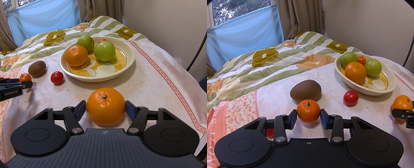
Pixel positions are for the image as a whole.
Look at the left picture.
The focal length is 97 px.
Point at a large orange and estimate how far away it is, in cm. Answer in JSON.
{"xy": [105, 106], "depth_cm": 11.4}
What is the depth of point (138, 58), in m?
0.273
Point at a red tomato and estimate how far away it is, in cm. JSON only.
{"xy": [57, 77], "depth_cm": 20.6}
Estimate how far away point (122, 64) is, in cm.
24.8
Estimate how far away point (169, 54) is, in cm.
22.8
